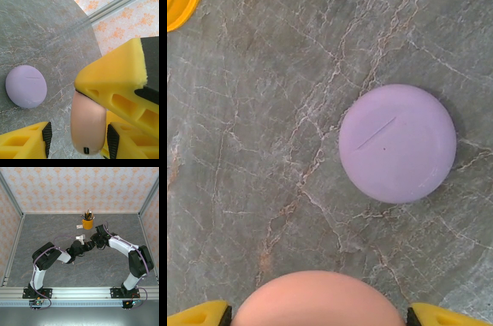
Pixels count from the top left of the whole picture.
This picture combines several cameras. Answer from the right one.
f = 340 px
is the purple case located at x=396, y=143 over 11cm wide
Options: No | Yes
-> No
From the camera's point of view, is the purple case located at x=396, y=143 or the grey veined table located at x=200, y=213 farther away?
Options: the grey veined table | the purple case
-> the grey veined table
